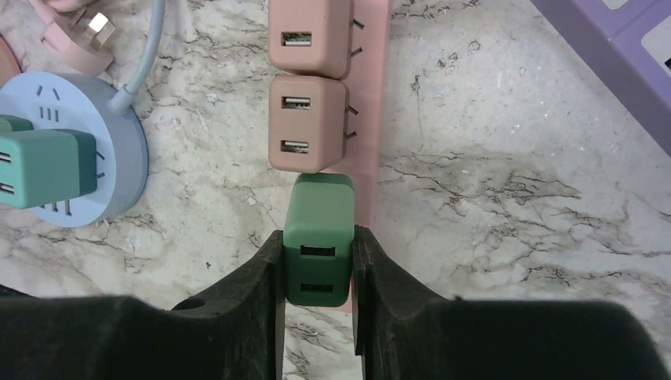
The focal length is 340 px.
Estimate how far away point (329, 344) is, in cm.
25.0
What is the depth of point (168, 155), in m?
0.246
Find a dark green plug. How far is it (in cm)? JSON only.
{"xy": [319, 207], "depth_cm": 13.0}
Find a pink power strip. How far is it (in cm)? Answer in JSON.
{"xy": [370, 119], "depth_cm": 17.9}
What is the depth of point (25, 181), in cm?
18.6
